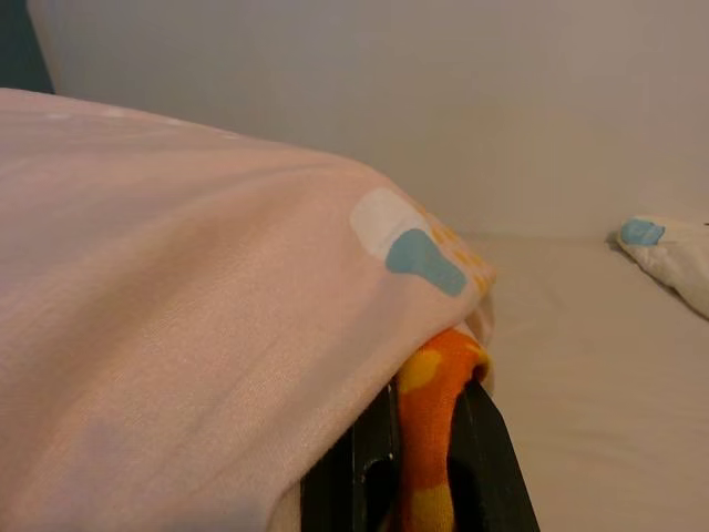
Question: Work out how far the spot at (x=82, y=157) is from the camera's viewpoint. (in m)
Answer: 0.106 metres.

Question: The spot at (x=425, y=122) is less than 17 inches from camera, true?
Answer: no

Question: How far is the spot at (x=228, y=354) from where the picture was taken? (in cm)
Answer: The depth is 7.2 centimetres.

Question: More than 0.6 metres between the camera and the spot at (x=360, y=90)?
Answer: yes

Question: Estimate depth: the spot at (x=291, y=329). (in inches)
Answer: 3.1 inches from the camera.

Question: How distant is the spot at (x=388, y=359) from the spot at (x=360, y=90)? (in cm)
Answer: Approximately 88.0 centimetres.

